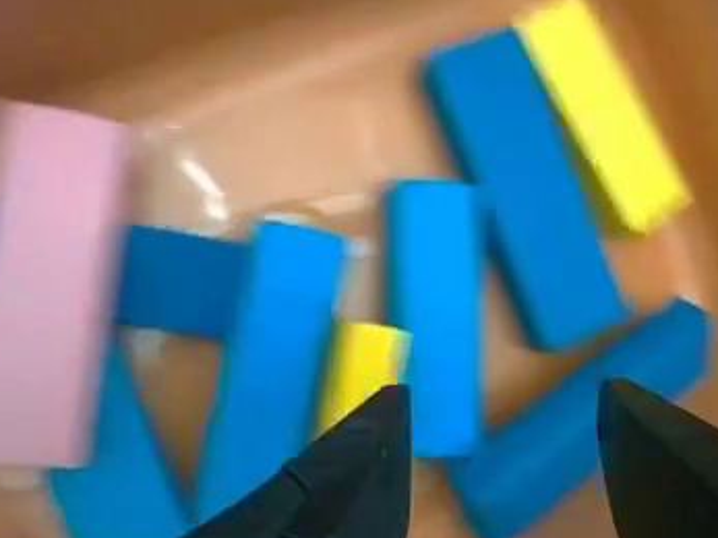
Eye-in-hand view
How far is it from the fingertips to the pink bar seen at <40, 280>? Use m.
0.100

